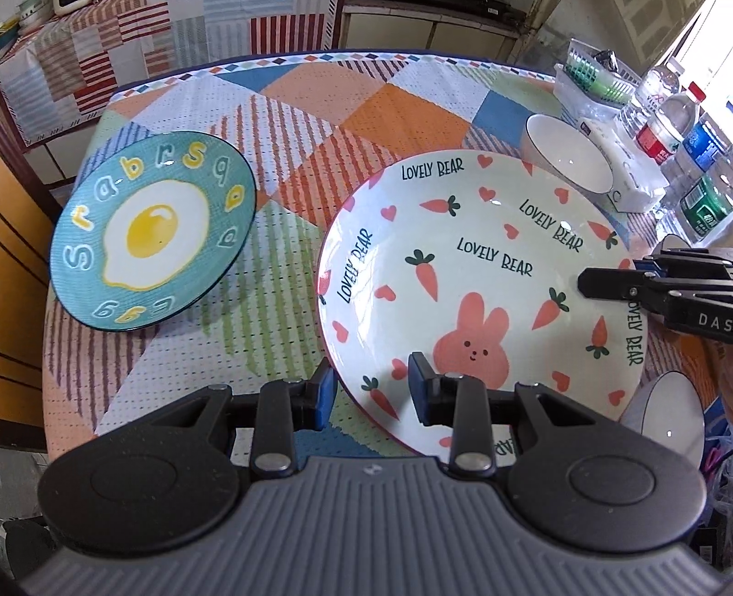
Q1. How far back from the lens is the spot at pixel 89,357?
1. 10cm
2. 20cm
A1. 2. 20cm

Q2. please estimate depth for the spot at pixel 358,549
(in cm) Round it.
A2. 4cm.

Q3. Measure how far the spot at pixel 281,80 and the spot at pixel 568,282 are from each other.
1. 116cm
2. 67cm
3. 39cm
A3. 3. 39cm

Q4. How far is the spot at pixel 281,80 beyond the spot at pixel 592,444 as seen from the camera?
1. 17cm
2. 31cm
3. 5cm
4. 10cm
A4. 2. 31cm

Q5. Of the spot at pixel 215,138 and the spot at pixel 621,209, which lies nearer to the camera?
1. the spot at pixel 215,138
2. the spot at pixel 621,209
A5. 1. the spot at pixel 215,138

